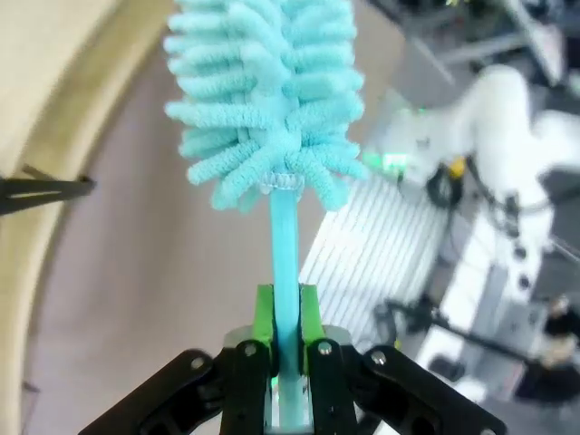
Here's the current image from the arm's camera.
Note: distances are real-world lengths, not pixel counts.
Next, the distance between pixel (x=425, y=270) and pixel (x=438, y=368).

30.7 cm

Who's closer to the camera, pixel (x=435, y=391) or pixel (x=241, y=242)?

Pixel (x=435, y=391)

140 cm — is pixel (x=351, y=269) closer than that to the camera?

Yes

